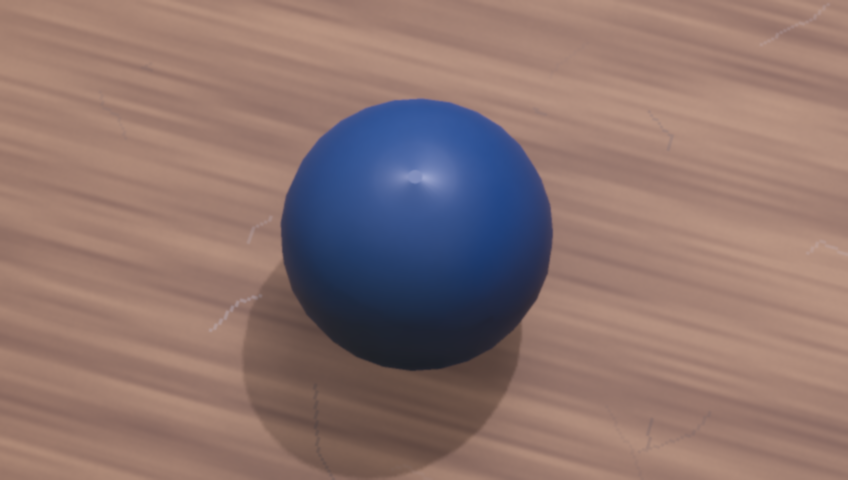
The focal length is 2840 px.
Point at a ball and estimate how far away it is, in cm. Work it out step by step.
Location: (416, 234)
Opposite edges: (408, 99), (426, 369)
Size in pixels = √((426 - 408)² + (369 - 99)²) = 271 px
Physical size ≈ 5.6 cm
Distance = focal length × physical size / size in pixels = 2840 × 5.6 / 271 = 58.7 cm
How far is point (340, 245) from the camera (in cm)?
56.9
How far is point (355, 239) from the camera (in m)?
0.567
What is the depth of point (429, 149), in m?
0.570
